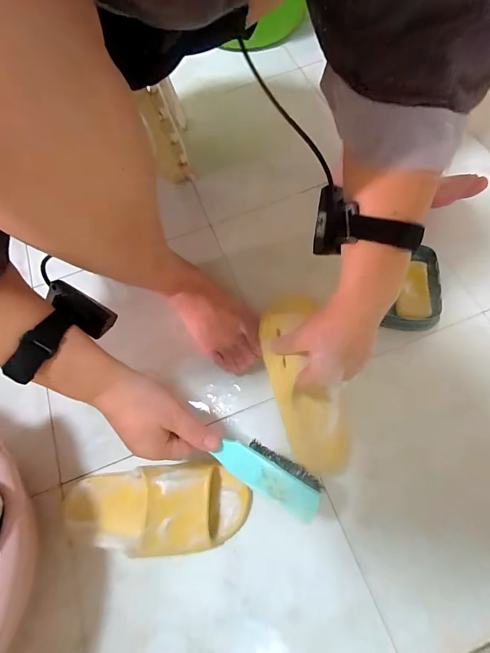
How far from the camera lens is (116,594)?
1.205 feet

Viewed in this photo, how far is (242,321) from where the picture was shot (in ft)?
1.449

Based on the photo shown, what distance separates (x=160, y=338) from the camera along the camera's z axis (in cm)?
50.1

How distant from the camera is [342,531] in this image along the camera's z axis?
1.269 ft

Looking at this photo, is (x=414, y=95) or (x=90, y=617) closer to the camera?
(x=414, y=95)

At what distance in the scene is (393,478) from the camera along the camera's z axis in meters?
0.428

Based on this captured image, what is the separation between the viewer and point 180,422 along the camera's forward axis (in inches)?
11.88

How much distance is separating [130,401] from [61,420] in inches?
9.62

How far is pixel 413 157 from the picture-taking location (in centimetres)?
22.9

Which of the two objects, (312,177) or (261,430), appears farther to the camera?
(312,177)

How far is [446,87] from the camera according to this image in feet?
0.696

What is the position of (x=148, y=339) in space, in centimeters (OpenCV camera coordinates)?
(-15.3, 2.1, 50.3)

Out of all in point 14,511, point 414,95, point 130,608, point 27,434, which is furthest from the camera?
point 27,434

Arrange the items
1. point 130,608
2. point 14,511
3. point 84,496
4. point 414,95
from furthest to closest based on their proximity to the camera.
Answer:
point 84,496 > point 130,608 > point 14,511 > point 414,95

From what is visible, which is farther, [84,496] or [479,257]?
[479,257]

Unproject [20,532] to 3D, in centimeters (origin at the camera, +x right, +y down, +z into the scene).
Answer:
(-21.3, 19.6, 30.0)

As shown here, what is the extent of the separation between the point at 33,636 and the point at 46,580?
47 mm

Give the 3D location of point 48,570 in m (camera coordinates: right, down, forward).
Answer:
(-0.231, 0.288, 0.373)

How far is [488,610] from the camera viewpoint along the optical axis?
35.0 cm

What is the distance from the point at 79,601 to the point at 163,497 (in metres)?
0.178

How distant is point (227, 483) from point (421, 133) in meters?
0.409

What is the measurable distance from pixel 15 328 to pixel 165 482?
22.4cm

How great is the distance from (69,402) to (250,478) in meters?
0.292
